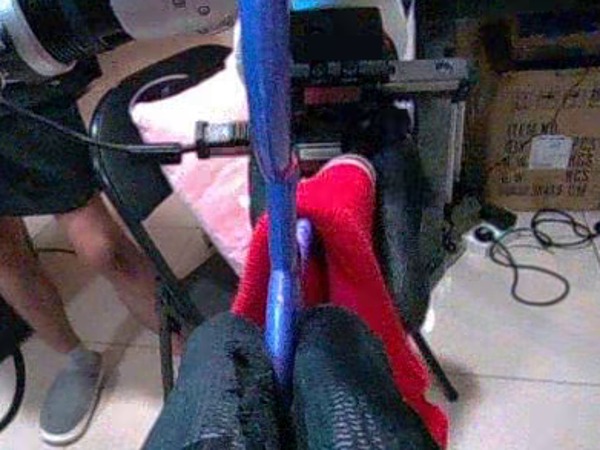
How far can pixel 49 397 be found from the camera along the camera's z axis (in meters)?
1.139

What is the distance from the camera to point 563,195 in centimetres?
155.7

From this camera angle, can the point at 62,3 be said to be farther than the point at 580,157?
No

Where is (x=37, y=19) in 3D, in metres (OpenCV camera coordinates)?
(-0.120, -0.094, 0.279)

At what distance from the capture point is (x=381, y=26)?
0.228 metres

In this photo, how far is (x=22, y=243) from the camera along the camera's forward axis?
105.7 cm

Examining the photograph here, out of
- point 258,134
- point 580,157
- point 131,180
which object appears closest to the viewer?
point 258,134

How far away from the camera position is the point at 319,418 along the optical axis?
0.220 ft

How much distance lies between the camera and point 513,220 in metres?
1.511

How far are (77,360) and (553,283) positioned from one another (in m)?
0.999

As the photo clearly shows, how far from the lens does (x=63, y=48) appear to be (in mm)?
290

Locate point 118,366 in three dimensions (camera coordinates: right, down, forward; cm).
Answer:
(-37.7, 29.4, 124.4)

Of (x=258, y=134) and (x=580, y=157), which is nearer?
(x=258, y=134)

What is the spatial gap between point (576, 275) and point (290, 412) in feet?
4.668

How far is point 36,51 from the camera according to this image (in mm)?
287

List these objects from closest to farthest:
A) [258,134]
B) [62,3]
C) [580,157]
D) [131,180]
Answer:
[258,134] < [62,3] < [131,180] < [580,157]

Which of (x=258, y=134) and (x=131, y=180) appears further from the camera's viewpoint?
(x=131, y=180)

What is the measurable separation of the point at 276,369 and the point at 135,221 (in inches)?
30.93

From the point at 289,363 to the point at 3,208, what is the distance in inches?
38.68

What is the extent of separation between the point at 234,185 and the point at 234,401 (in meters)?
0.784

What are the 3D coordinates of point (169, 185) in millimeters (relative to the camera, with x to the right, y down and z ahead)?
(-194, -59, 914)

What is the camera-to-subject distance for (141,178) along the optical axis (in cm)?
87.2

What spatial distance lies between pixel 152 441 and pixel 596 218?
162.0 cm
